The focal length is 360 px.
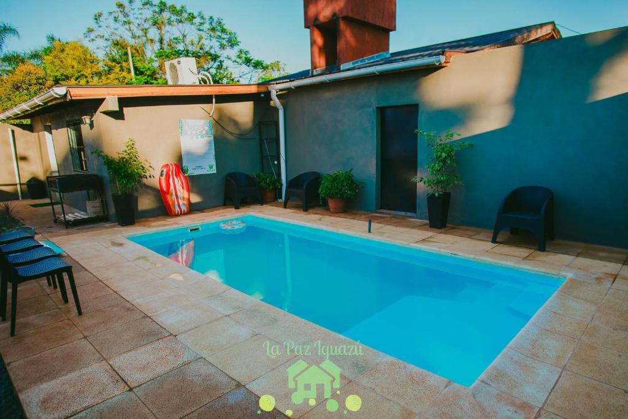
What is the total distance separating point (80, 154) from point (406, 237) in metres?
7.38

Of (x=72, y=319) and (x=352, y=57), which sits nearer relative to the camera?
(x=72, y=319)

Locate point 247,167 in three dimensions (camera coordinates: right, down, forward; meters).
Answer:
(-1.72, -1.10, 9.40)

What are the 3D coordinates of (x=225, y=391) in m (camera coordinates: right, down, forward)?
(-0.56, 1.15, 2.29)

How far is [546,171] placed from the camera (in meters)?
5.43

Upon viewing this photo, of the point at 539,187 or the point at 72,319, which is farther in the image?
the point at 539,187

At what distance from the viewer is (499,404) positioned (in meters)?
2.14

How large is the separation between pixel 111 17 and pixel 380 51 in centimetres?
2016

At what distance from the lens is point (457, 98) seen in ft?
20.3

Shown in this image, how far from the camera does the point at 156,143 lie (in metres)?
7.74

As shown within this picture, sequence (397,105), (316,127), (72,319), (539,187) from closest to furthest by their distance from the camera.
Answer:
(72,319)
(539,187)
(397,105)
(316,127)

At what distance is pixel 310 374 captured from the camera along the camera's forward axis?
2.44 meters

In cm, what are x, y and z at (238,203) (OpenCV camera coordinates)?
(-177, -14, 855)

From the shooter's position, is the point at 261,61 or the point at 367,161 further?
the point at 261,61

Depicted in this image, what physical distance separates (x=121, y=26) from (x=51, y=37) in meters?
4.89

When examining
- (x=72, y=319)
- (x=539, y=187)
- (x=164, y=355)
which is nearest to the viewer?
(x=164, y=355)

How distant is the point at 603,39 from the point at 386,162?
3872 mm

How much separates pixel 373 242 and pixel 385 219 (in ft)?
4.44

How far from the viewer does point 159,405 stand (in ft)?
7.13

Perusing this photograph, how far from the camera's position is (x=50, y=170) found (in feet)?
37.0

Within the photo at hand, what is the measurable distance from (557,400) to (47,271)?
387 cm

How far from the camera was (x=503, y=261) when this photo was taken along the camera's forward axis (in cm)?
461

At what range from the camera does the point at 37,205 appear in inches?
393
